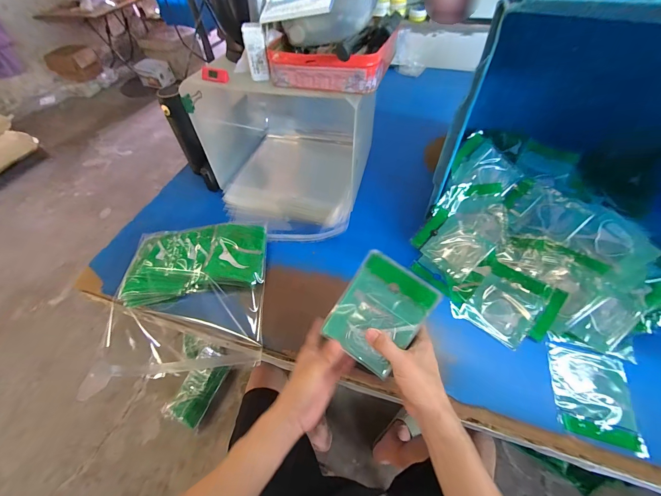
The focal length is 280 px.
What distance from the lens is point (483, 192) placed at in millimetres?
590

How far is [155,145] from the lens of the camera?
1.97 meters

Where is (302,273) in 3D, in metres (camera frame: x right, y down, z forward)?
(-0.059, 0.054, 0.592)

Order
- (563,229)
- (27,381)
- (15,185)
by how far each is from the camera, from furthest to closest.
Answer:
(15,185)
(27,381)
(563,229)

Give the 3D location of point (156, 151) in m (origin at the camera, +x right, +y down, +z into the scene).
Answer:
(-1.183, -0.652, 1.929)

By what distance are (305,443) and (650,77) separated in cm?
109.0

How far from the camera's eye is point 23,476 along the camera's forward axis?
1023mm

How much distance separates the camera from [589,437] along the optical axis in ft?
1.33

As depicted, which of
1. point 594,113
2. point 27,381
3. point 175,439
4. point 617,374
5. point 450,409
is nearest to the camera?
point 450,409

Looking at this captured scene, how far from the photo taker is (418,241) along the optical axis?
624mm

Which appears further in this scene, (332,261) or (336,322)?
(332,261)

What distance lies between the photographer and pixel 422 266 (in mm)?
602

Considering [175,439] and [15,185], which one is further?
[15,185]

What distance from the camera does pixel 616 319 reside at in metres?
0.48

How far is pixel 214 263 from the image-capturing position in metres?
0.58

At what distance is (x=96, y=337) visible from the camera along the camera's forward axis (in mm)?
1313

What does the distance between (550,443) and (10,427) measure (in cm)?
178.9

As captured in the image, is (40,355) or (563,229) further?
(40,355)

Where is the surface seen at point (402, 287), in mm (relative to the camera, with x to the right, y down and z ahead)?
(96, 53, 380)

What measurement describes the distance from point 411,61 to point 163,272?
1.18 metres

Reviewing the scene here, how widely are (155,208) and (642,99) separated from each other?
1130 millimetres

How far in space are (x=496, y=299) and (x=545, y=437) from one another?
0.21 m

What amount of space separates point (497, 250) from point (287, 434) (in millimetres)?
498
